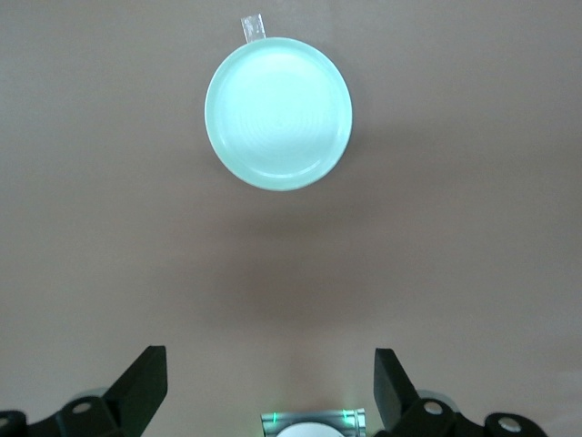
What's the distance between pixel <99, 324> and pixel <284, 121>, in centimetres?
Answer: I get 46.0 cm.
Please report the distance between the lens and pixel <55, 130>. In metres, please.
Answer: About 0.464 m from the camera.
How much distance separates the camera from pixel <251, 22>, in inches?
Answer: Somewhere near 16.0 in.
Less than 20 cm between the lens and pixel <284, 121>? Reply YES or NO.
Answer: NO
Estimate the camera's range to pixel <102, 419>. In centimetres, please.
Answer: The camera is 9.9 cm from pixel <102, 419>.
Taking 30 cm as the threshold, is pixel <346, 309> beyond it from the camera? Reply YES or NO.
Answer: YES
